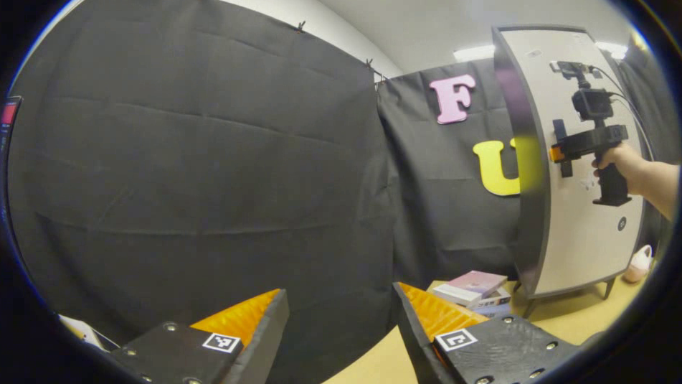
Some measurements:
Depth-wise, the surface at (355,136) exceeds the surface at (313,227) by 11.2 inches.
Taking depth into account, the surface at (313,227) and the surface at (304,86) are 26.5 inches apart.
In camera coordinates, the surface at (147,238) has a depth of 16.4 inches.
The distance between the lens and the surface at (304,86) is 34.7 inches.
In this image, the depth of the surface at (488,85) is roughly 40.2 inches.
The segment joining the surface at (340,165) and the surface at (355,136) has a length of 9.4 inches.
